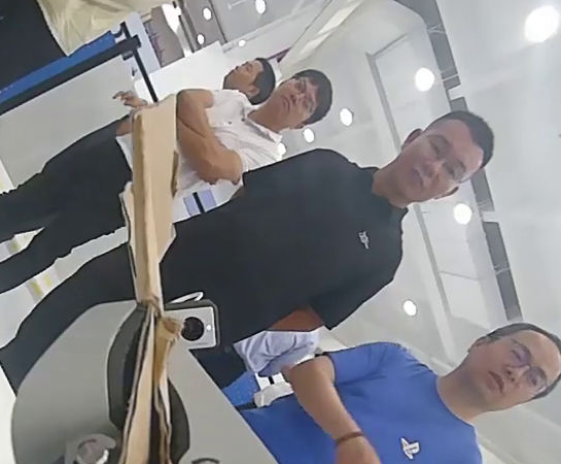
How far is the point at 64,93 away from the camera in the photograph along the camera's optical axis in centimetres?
304.4

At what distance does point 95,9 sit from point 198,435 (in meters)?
1.787

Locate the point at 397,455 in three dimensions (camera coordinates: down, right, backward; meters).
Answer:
(0.491, 0.269, -1.108)

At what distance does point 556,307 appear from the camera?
4.388m

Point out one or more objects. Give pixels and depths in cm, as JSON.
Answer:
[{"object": "carton", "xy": [151, 227], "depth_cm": 13.7}]

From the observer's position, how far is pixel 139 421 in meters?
0.096

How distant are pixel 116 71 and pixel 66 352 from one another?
3.261 meters

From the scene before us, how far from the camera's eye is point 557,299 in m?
4.351

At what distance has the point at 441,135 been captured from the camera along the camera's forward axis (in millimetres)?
1278

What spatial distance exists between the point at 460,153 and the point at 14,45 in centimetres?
136.3

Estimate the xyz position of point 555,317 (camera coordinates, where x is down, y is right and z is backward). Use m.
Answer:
(0.692, 2.159, -4.402)

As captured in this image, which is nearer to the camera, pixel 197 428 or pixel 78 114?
pixel 197 428

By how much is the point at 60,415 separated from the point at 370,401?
1.172 meters

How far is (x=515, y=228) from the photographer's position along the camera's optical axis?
14.753ft

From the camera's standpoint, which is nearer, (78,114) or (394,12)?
(78,114)

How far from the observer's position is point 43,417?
0.089 meters

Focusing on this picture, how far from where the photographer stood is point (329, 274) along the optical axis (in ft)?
4.008
